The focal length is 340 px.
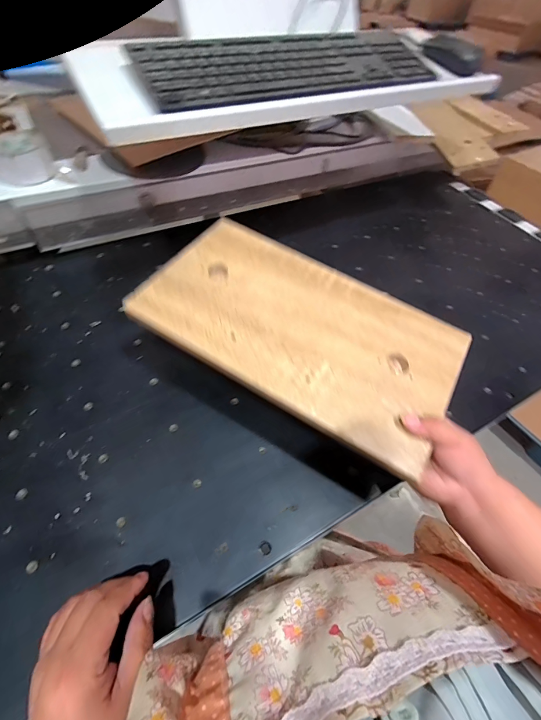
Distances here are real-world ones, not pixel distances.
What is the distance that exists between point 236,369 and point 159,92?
0.32 m

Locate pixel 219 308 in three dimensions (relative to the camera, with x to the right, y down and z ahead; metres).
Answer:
(-0.061, -0.062, 0.401)

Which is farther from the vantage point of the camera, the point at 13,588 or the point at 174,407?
the point at 174,407

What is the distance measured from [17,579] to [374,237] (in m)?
0.74

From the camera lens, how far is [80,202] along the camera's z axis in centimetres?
53.5

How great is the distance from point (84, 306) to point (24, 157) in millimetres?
233

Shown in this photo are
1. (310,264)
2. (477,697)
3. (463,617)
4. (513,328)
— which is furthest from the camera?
(513,328)

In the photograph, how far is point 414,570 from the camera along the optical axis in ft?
0.75

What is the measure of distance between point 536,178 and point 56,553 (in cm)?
187.7

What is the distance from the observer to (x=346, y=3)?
53.7cm

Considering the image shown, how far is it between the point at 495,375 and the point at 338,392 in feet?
1.00

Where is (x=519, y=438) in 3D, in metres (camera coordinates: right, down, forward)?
(1.060, 0.335, 1.439)

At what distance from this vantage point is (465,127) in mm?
724

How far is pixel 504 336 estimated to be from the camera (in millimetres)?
549

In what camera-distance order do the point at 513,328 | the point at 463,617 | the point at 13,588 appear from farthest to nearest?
the point at 513,328, the point at 13,588, the point at 463,617

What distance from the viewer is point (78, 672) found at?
0.716ft

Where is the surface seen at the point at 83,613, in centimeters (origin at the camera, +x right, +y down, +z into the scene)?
(-13.6, 18.5, 24.6)

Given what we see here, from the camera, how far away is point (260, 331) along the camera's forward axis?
385 mm

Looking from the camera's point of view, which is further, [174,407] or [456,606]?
[174,407]

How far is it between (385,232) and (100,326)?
0.57 meters

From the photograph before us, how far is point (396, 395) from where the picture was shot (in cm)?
35.5

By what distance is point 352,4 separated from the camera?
1.767 feet

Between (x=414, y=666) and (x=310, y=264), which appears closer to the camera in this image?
(x=414, y=666)
